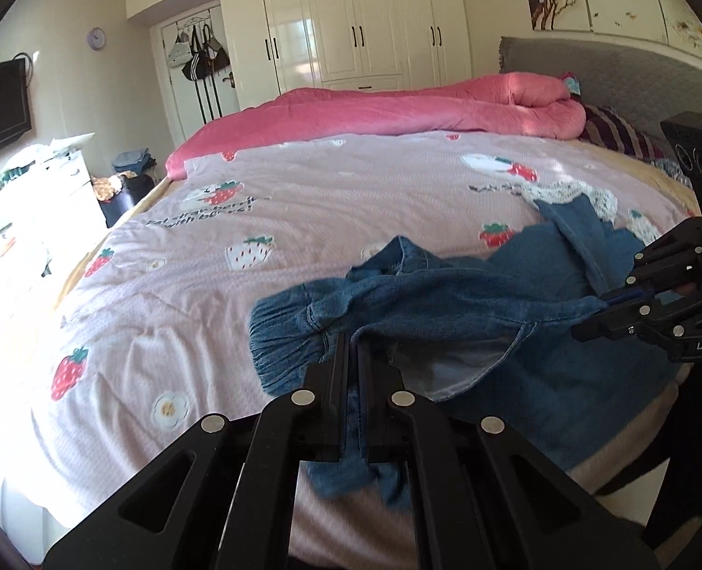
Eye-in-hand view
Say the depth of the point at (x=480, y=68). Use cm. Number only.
214.0
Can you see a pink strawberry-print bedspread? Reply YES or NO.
YES
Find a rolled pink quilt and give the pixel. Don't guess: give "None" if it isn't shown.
(x=444, y=106)
